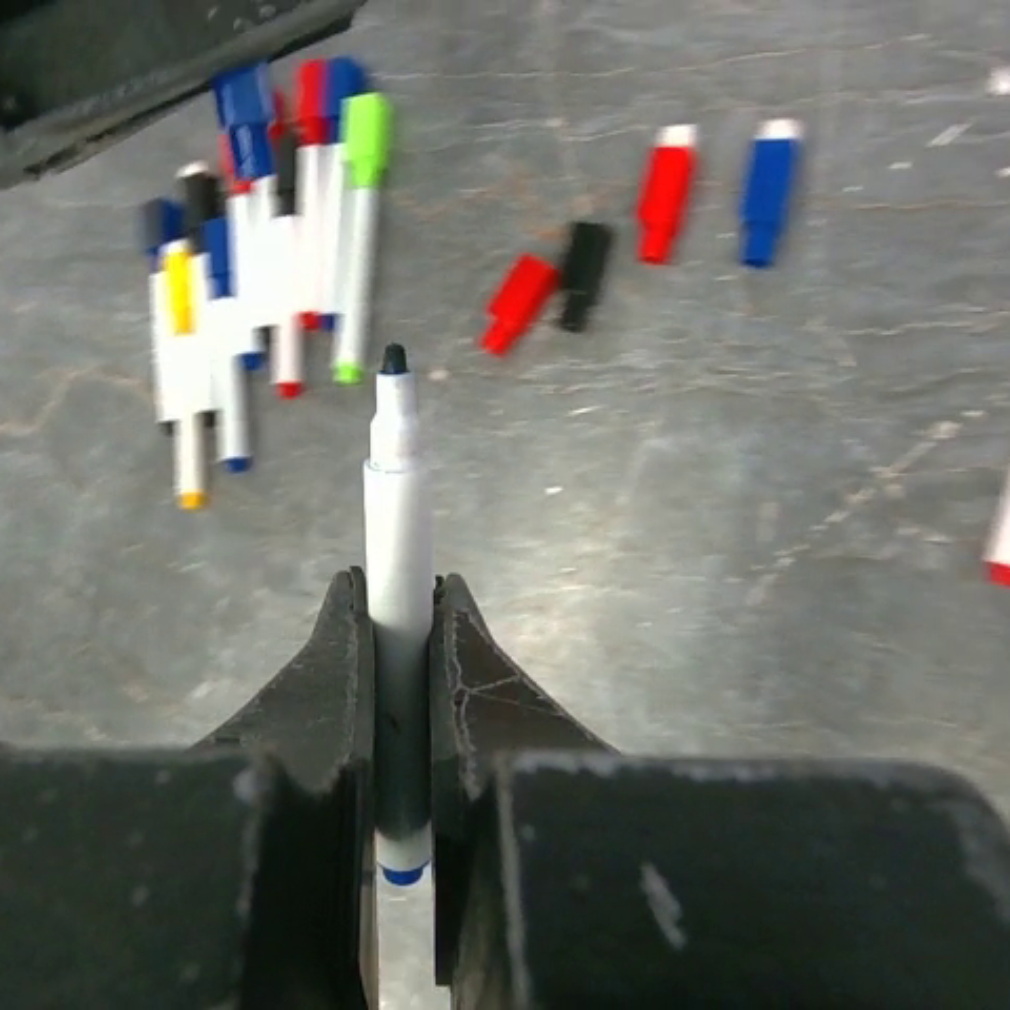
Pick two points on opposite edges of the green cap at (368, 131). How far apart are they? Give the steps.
Actual size: about 3.5 cm
Edge pixels: (368, 93), (368, 188)
Size in the image = 188 - 93 = 95 px
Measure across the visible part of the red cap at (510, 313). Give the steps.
Actual size: about 3.3 cm
Edge pixels: (486, 350), (544, 264)
Size in the image = sqrt((544 - 486)^2 + (350 - 264)^2) = 104 px
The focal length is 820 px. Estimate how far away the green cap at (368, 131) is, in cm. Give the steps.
Distance from the camera = focal length * actual size / size in the image = 820 * 3.5 / 95 = 30.2 cm
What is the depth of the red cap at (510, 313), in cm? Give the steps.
Distance from the camera = focal length * actual size / size in the image = 820 * 3.3 / 104 = 26.0 cm
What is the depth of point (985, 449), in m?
0.213
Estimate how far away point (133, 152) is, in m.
0.379
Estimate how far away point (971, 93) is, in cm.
22.2
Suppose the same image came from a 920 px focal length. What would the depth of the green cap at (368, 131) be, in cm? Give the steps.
Distance from the camera = focal length * actual size / size in the image = 920 * 3.5 / 95 = 33.9 cm
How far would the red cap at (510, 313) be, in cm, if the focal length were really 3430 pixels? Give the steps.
Distance from the camera = focal length * actual size / size in the image = 3430 * 3.3 / 104 = 108.8 cm
